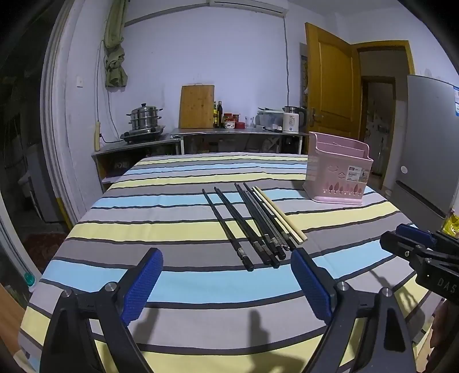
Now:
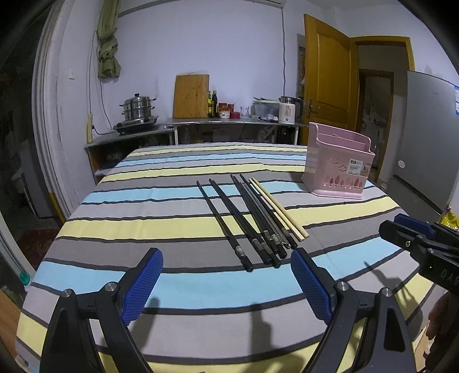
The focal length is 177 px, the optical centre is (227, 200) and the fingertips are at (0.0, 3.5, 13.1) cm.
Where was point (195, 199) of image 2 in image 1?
[201, 206]
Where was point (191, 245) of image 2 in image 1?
[196, 247]
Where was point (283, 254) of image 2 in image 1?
[282, 256]
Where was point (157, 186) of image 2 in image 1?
[165, 193]
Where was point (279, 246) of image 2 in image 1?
[279, 248]
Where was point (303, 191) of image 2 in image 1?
[304, 198]
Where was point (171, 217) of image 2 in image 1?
[178, 222]
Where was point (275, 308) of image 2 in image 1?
[275, 304]
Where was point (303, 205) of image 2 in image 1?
[303, 211]
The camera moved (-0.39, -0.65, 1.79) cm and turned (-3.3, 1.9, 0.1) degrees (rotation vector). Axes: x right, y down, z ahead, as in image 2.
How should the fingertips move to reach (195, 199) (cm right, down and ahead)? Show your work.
Match in image 1: (201, 206)
Lens distortion: small
Corrected for the turn = (201, 206) rotated by (3.3, -1.9, -0.1) degrees = (195, 196)
Parallax in y = 196 - 199 = -3 px, too small to triangulate
Estimated depth ≈ 30.7 cm
Right of the camera = (x - centre x) · depth / focal length = (195 - 227) · 30.7 / 177 = -5.6 cm
Down from the camera = (y - centre y) · depth / focal length = (199 - 200) · 30.7 / 177 = -0.2 cm
From the fingertips = (right, down, depth) - fingertips = (-5.6, -0.2, 30.7) - (0.0, 3.5, 13.1) = (-5.6, -3.7, 17.6) cm
Would the fingertips close on that exact spot? no
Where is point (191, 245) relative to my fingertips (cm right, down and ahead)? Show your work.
Match in image 1: (196, 247)
Lens distortion: small
Corrected for the turn = (196, 247) rotated by (3.3, -1.9, -0.1) degrees = (190, 237)
Parallax in y = 237 - 245 = -8 px, too small to triangulate
Estimated depth ≈ 20.9 cm
Right of the camera ≈ -4.4 cm
Down from the camera ≈ 5.6 cm
From the fingertips = (right, down, depth) - fingertips = (-4.4, 5.6, 20.9) - (0.0, 3.5, 13.1) = (-4.4, 2.1, 7.8) cm
Would the fingertips close on that exact spot? no
